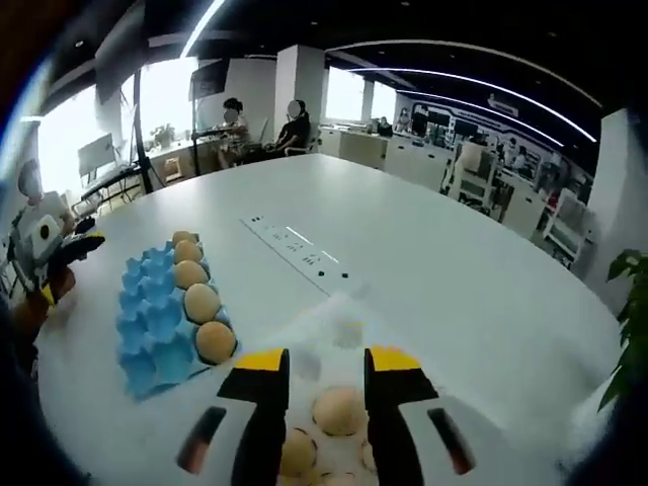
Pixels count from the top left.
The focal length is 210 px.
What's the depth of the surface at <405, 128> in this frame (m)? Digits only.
4.773

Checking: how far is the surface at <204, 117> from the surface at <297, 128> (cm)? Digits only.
101.4

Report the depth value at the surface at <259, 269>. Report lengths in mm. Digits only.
293

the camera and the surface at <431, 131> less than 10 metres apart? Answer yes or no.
yes

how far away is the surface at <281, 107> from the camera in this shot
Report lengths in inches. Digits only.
138.4

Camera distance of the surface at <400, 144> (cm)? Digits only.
216.1

